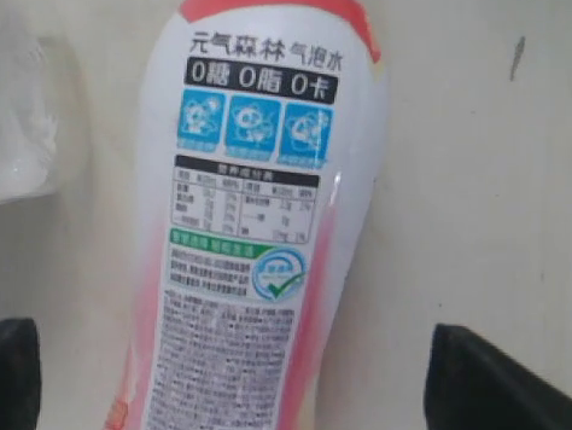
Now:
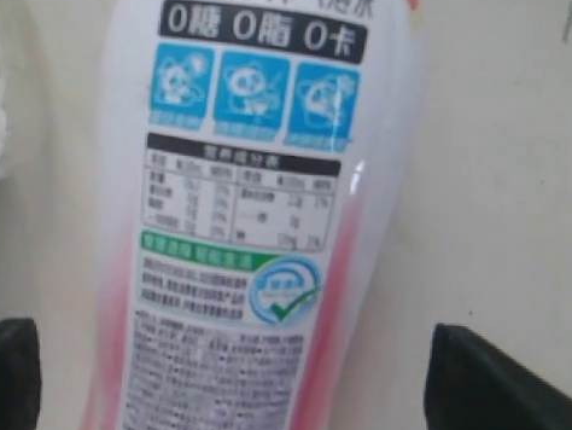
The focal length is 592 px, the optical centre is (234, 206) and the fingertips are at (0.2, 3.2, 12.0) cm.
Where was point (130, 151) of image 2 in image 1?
[162, 168]
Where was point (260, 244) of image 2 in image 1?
[259, 238]
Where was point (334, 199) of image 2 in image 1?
[315, 204]
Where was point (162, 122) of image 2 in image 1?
[186, 147]
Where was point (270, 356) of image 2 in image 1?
[269, 325]
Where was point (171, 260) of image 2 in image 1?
[193, 250]
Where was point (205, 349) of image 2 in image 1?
[218, 318]
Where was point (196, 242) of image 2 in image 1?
[211, 236]
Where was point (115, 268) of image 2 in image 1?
[149, 258]
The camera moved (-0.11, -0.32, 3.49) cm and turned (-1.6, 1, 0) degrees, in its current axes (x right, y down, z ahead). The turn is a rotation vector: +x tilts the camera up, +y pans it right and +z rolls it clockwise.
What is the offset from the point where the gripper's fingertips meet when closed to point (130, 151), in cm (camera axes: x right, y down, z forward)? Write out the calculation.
Same point in image 1: (162, 168)
Lens distortion: small
Corrected for the turn = (162, 168) rotated by (1.6, -1, 0) degrees = (151, 151)
Parallax in x = 151 - 130 = 21 px
Pixels from centre = 151 - 234 = -83 px
Depth = (focal length * move right - pixels from centre * move ahead) / parallax = (592 * (-0.11) - (-83) * 3.49) / 21 = (-65.12 - (-289.67)) / 21 = 224.55 / 21 = 10.7 cm
Right of the camera = (x - centre x) * depth / focal length = (130 - 234) * 10.7 / 592 = -1.9 cm
Down from the camera = (y - centre y) * depth / focal length = (151 - 206) * 10.7 / 592 = -1.0 cm
Offset = (right, down, depth) - fingertips = (-1.9, -1.0, 10.7) - (0.2, 3.2, 12.0) = (-2.1, -4.2, -1.3) cm
Is that point where the fingertips would close? no
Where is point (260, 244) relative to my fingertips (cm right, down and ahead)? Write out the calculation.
Same point in image 1: (259, 238)
Lens distortion: small
Corrected for the turn = (259, 238) rotated by (1.6, -1, 0) degrees = (249, 221)
Parallax in y = 221 - 244 = -23 px
Pixels from centre = 221 - 206 = 15 px
Depth = (focal length * move down - pixels from centre * move ahead) / parallax = (592 * (-0.32) - 15 * 3.49) / (-23) = (-189.44 - 52.35) / (-23) = -241.79 / (-23) = 10.5 cm
Right of the camera = (x - centre x) * depth / focal length = (260 - 234) * 10.5 / 592 = 0.5 cm
Down from the camera = (y - centre y) * depth / focal length = (244 - 206) * 10.5 / 592 = 0.7 cm
Offset = (right, down, depth) - fingertips = (0.5, 0.7, 10.5) - (0.2, 3.2, 12.0) = (0.3, -2.5, -1.5) cm
Is that point where the fingertips would close? no
